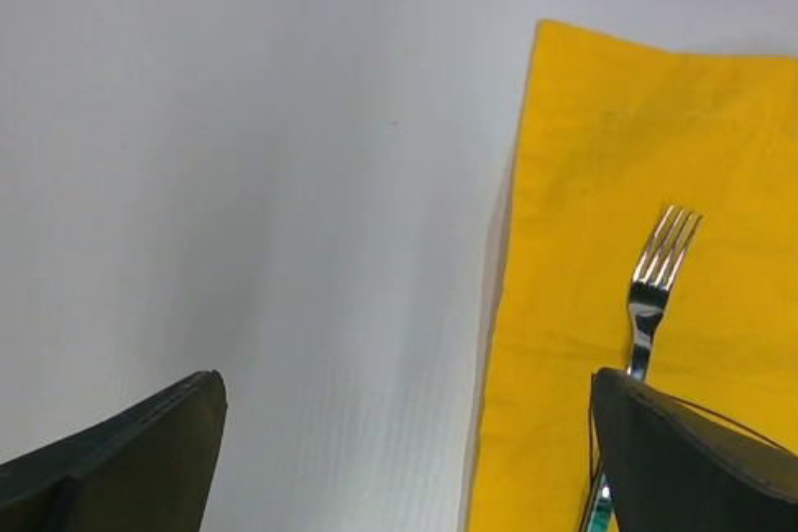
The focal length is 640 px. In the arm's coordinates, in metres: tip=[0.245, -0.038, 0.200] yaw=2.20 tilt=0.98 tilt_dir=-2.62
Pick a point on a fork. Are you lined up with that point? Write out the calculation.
Fork: at (654, 275)
Going straight down, the gripper lands at: (350, 379)
Offset right in the image: about 0.167 m
Offset up in the image: about 0.058 m
Image right, in the arm's axes = (cos(yaw), sin(yaw)) = (cos(2.20), sin(2.20)) = (-0.589, 0.808)
Image up, in the arm's axes = (-sin(yaw), cos(yaw)) = (-0.808, -0.589)
Move = offset right * image right + offset up * image up = 0.167 * (-0.589, 0.808) + 0.058 * (-0.808, -0.589) = (-0.145, 0.101) m
New position = tip + move = (0.245, -0.038) + (-0.145, 0.101) = (0.100, 0.063) m
Distance to move = sqrt((-0.145)^2 + 0.101^2) = 0.177 m
Lined up (within 0.02 m)? 0.177 >= 0.02, so no
